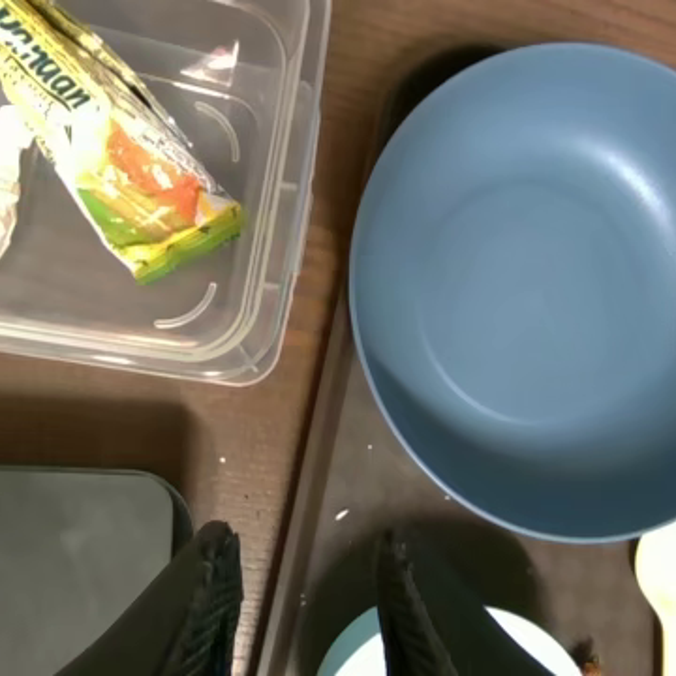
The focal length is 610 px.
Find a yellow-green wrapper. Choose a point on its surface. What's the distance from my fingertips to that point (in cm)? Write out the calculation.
Where the fingertips would meet: at (299, 554), depth: about 9.5 cm
Yellow-green wrapper: at (153, 199), depth: about 24.9 cm
Forward = object depth - fingertip depth = 24.9 - 9.5 = 15.4 cm
Right of the fingertips: about -6.1 cm
Down from the fingertips: about -9.0 cm
Total distance = sqrt(forward^2 + right^2 + down^2) = sqrt(15.4^2 + (-6.1)^2 + (-9.0)^2) = 18.9 cm
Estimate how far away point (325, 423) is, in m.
0.275
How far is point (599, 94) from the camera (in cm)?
26.7
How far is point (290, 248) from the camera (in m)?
0.276
